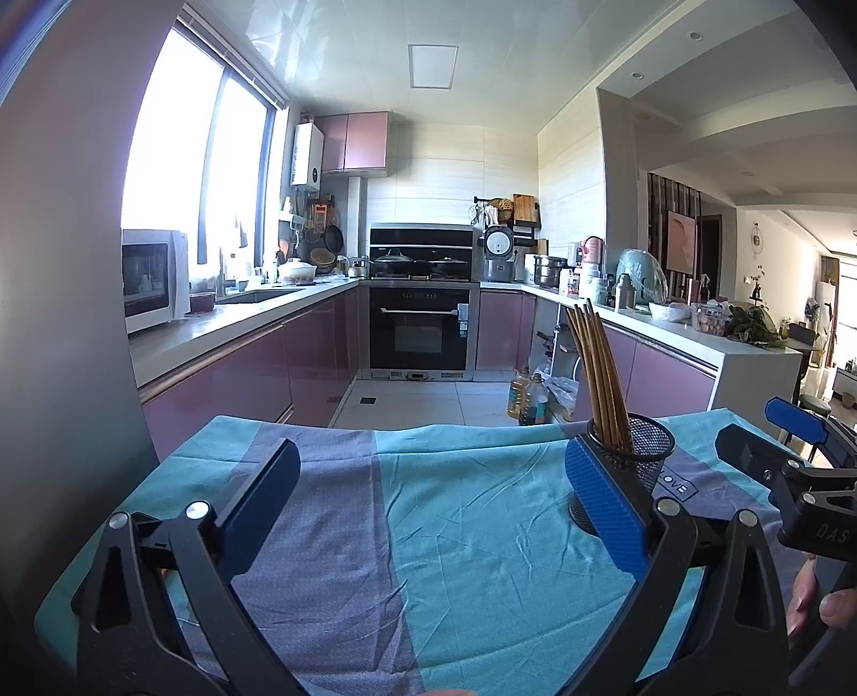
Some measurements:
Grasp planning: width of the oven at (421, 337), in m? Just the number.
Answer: 0.75
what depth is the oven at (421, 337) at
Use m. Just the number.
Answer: 2.45
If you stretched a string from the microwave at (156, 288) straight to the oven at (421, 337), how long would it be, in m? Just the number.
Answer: 1.96
